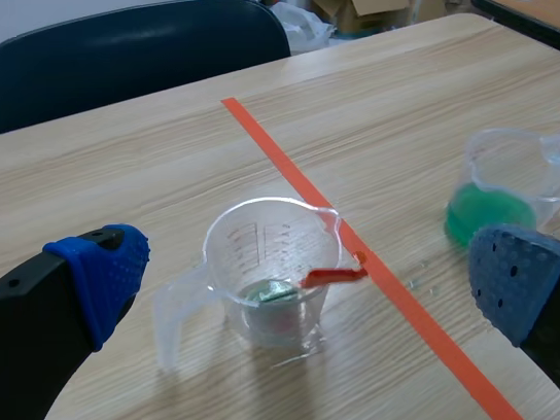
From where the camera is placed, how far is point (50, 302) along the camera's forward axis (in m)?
0.079

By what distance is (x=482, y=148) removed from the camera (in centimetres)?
37.9

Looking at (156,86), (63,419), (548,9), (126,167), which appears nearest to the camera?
(63,419)

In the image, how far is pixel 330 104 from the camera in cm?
54.8

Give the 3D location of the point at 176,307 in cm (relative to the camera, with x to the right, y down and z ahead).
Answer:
(-6.7, 6.3, 26.0)

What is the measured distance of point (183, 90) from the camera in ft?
1.859

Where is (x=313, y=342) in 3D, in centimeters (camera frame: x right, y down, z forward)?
(2.6, 10.4, 31.5)

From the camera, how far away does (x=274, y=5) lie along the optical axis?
2088mm

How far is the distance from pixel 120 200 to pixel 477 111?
46.1 centimetres

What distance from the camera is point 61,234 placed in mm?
386

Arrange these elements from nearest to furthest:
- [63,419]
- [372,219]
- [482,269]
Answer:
1. [482,269]
2. [63,419]
3. [372,219]

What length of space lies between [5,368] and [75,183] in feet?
1.337

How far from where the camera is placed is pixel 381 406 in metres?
0.282

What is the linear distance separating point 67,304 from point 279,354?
0.802 ft

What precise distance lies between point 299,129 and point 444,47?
1.099 feet

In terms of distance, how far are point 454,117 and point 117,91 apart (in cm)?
45.5

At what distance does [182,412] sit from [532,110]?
56.1 centimetres

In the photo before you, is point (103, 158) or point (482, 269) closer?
point (482, 269)

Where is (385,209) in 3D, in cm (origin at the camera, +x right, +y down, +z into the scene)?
(10.7, 0.0, 41.4)

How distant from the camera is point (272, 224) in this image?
31.3cm

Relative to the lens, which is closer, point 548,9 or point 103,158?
point 103,158

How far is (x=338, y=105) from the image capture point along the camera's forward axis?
0.546 metres
